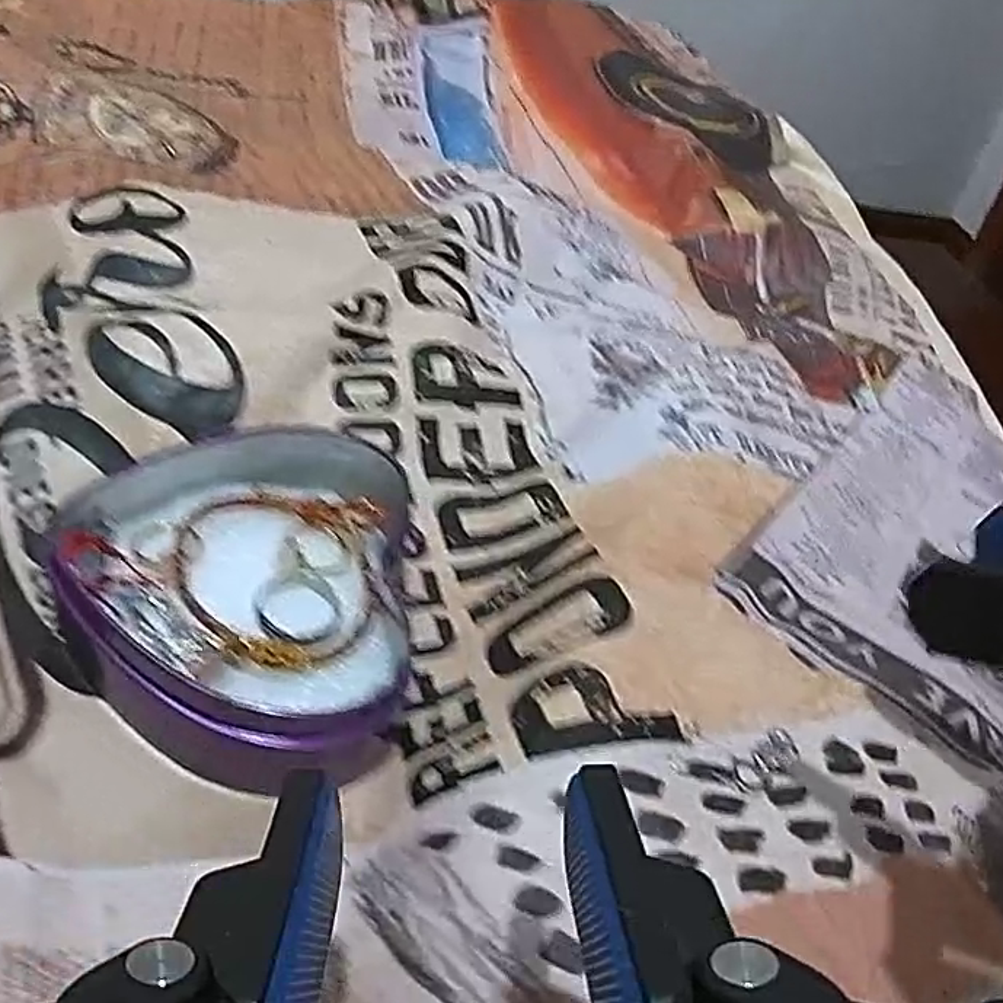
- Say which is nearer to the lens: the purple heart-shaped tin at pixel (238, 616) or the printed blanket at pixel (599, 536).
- the purple heart-shaped tin
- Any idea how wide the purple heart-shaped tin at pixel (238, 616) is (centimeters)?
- 9 cm
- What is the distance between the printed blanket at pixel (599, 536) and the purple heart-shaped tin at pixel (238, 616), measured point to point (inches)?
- 4 in
